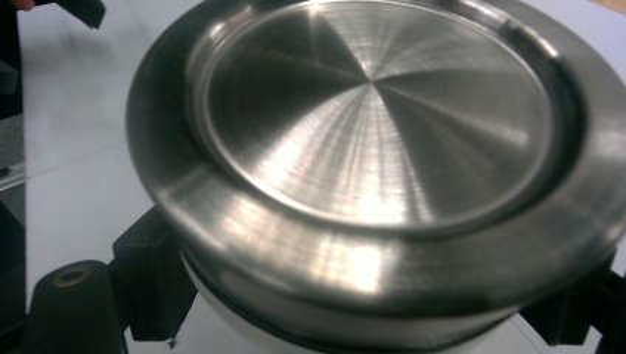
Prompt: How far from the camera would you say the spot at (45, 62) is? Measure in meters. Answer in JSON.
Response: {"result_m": 0.283}

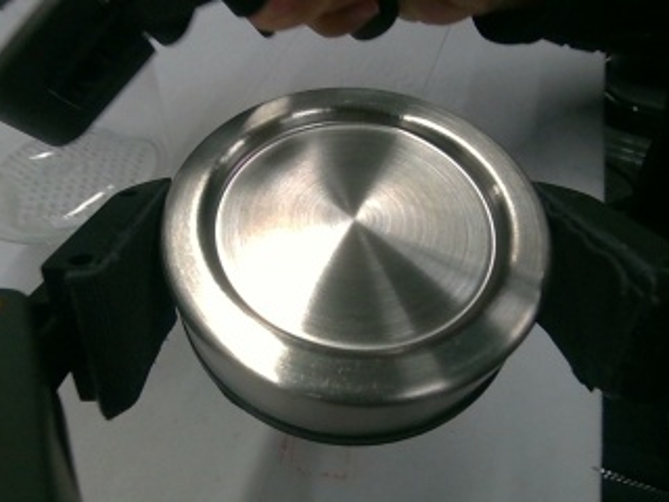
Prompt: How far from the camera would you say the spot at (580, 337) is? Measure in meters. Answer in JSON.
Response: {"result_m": 0.087}

